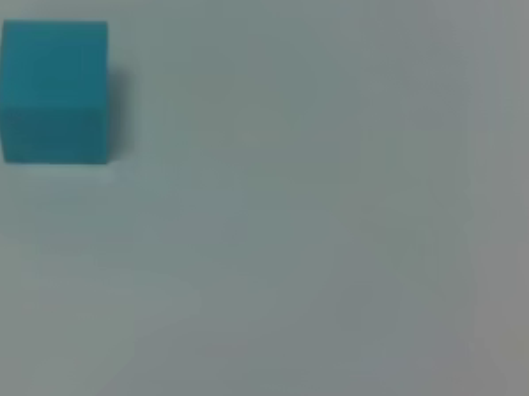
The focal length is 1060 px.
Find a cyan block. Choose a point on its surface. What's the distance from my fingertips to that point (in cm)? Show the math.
Where the fingertips would meet: pixel (171, 382), depth ≈ 12.0 cm
Cyan block: pixel (50, 106), depth ≈ 35.5 cm
Ahead = object depth - fingertip depth = 35.5 - 12.0 = 23.5 cm
Right of the fingertips ≈ -3.1 cm
Down from the fingertips ≈ -3.2 cm
Total distance = √(ahead² + right² + down²) = √(23.5² + (-3.1)² + (-3.2)²) = 23.9 cm
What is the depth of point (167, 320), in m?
0.348
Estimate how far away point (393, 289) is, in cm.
35.4
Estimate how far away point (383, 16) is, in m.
0.432
